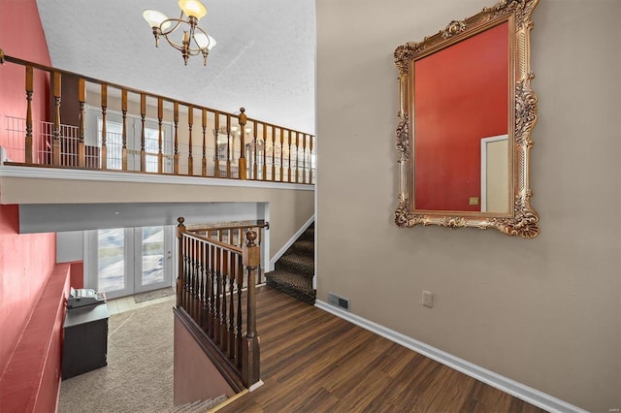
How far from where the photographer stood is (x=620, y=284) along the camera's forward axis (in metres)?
1.23

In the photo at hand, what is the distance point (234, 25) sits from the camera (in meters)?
3.46

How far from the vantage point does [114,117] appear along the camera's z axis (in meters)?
5.65

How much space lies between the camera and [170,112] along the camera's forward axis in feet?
21.6

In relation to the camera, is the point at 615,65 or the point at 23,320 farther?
the point at 23,320

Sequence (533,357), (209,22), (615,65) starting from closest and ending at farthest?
(615,65) < (533,357) < (209,22)

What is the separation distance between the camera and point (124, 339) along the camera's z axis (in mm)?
4344

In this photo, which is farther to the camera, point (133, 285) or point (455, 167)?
point (133, 285)

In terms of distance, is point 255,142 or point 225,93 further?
point 225,93

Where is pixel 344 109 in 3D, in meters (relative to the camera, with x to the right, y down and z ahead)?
(0.34, -0.96, 2.50)

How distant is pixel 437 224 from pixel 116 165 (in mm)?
5982

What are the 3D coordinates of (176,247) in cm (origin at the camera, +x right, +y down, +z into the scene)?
(-345, 106, 651)

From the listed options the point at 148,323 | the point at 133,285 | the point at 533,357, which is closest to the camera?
the point at 533,357

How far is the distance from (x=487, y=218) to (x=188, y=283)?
8.94 ft

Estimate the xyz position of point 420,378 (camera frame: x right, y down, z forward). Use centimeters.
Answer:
(74, 116, 171)

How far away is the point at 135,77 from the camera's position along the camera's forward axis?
4859mm

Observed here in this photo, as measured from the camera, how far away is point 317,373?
68.7 inches

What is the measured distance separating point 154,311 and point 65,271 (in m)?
1.70

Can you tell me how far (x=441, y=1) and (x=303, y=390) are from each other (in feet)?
9.27

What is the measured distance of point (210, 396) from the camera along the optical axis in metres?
2.06

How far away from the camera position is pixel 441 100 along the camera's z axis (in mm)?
1821

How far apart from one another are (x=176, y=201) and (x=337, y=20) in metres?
2.66

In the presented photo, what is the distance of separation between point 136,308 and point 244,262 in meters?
5.21
